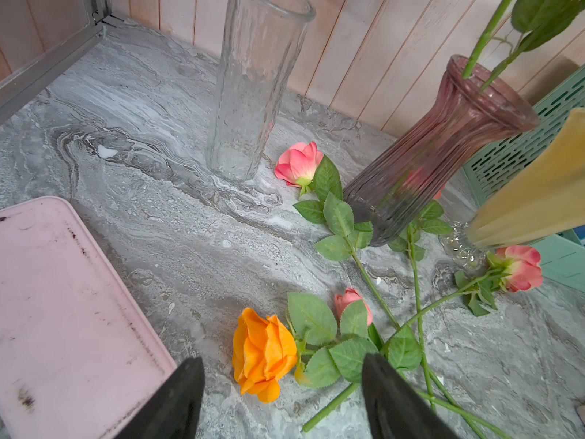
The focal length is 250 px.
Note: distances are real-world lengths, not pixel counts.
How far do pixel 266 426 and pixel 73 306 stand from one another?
18.4cm

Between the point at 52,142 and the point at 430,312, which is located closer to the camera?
the point at 52,142

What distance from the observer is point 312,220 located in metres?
0.352

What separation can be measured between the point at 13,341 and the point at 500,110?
0.394 m

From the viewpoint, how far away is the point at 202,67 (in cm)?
44.6

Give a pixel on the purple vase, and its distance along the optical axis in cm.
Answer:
(432,151), 26.3 cm

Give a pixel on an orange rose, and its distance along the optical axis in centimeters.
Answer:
(264, 353), 19.2 centimeters

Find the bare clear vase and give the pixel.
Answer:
(253, 87)

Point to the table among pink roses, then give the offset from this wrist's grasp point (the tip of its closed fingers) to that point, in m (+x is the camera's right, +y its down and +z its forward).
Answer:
(180, 249), offset (-0.119, -0.022, 0.168)

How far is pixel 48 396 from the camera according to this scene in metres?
0.150

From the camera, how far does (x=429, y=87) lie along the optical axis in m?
0.550

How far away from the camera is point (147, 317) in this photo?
220 millimetres

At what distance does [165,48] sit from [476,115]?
0.485 m

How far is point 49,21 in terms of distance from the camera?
0.355 metres

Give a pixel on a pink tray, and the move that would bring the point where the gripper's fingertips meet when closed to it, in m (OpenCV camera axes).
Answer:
(33,303), offset (-0.187, 0.006, 0.078)

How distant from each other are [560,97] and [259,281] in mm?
629

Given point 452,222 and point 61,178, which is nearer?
point 61,178

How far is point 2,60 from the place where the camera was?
0.985 ft

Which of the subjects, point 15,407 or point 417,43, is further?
point 417,43

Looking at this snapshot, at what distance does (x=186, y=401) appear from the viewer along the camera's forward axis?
75 mm

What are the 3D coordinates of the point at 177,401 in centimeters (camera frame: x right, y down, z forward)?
(-3.4, 5.0, 7.0)

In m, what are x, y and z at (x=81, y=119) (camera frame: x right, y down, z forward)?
(-0.264, -0.116, 0.298)
